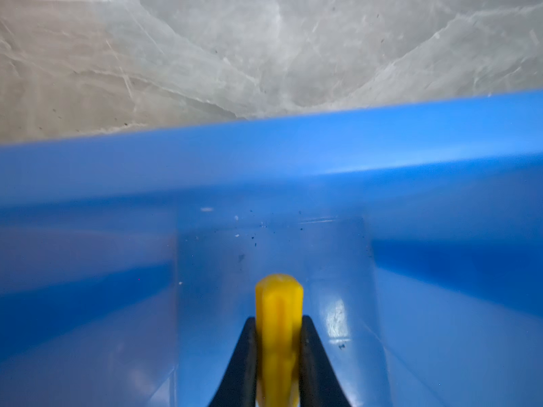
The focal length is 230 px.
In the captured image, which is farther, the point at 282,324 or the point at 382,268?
the point at 382,268

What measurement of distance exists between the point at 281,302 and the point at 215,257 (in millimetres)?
82

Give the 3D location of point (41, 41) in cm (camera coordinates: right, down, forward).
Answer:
(-17.9, -11.8, 18.3)

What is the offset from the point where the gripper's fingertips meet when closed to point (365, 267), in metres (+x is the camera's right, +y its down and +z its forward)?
(0.058, -0.011, 0.052)

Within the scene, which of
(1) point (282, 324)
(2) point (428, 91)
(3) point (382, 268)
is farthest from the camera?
(2) point (428, 91)

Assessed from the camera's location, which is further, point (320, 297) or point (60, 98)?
point (60, 98)

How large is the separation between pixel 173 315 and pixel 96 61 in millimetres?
185

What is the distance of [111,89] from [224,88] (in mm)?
85

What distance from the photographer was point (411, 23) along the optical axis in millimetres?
168

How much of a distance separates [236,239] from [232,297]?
0.035 meters

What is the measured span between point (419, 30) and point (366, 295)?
0.615 ft

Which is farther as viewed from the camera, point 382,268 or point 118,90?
point 118,90

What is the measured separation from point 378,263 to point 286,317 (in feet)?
0.279

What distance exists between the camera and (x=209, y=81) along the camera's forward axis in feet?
0.561

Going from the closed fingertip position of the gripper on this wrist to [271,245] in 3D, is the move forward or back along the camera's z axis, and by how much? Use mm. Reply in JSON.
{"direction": "forward", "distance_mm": 59}

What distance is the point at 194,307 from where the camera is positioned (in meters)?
0.152

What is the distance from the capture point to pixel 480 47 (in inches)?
6.41

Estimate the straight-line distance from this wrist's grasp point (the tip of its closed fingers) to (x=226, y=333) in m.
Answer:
0.069

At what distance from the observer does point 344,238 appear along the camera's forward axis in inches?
5.91

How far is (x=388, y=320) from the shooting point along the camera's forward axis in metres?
0.136

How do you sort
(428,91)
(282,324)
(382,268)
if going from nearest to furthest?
(282,324), (382,268), (428,91)

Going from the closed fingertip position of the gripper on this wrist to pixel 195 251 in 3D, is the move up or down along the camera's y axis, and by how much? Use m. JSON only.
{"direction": "up", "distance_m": 0.019}

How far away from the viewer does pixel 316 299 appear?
147 millimetres

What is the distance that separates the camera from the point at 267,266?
0.152 m

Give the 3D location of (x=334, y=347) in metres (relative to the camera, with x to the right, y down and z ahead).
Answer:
(0.040, 0.084, 0.142)

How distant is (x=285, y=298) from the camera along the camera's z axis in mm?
84

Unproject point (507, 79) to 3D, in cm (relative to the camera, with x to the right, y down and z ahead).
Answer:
(17.4, -8.5, 15.9)
